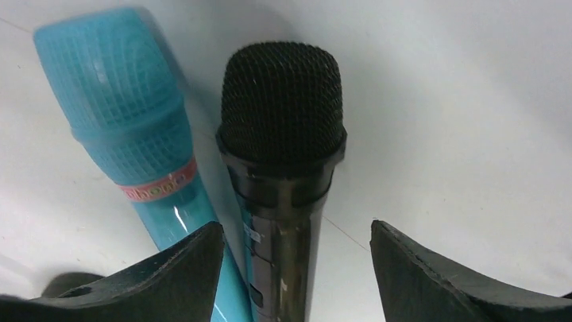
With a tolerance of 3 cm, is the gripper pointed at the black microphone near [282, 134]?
nope
